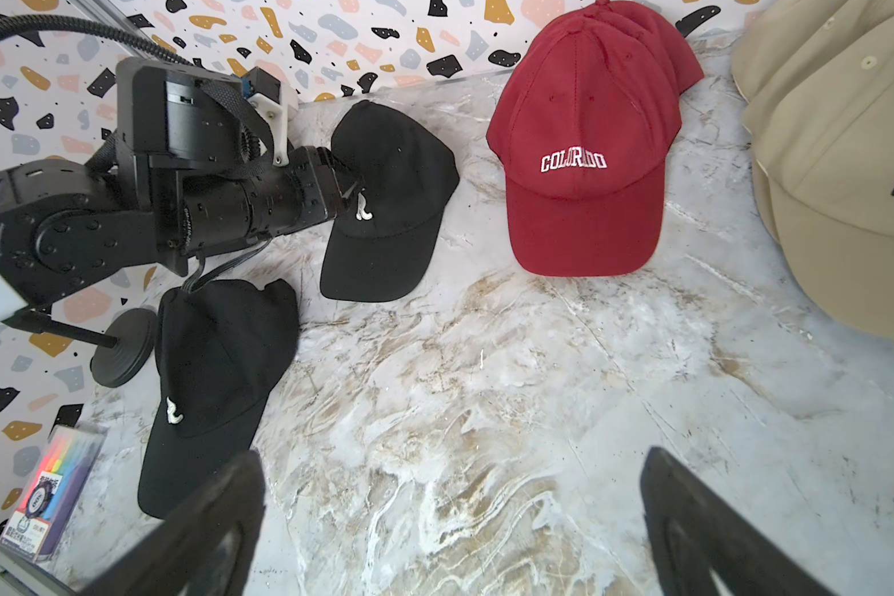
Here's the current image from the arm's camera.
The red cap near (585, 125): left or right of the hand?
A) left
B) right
B
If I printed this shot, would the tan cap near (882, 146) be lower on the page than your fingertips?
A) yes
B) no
B
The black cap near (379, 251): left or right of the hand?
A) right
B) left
B
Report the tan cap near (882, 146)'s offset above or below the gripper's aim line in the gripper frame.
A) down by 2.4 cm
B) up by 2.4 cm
B
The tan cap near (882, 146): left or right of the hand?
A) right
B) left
A
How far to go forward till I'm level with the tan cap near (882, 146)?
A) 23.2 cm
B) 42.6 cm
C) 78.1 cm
A
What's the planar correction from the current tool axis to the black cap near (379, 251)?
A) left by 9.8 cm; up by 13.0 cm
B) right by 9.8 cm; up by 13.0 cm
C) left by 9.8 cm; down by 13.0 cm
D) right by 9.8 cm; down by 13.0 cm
C
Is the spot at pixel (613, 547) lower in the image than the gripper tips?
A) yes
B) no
A
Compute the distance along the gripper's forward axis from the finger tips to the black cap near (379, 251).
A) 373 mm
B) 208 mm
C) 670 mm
A
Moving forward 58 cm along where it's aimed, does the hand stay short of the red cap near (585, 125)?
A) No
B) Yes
A
